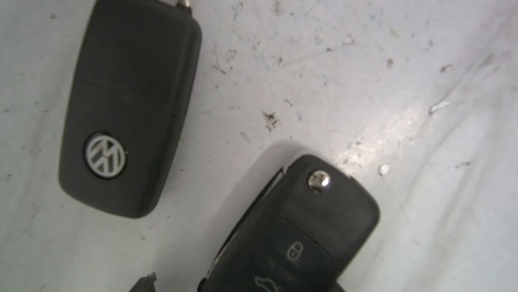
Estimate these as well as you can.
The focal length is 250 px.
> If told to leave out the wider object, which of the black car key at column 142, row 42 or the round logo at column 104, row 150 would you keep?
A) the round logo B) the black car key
A
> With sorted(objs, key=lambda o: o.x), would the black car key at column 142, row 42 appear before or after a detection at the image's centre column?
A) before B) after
A
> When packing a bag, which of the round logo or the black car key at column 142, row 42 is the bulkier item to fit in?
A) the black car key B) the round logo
A
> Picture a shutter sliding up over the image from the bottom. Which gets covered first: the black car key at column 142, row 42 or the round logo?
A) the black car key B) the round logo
B
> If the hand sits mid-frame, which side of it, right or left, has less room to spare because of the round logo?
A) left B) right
A
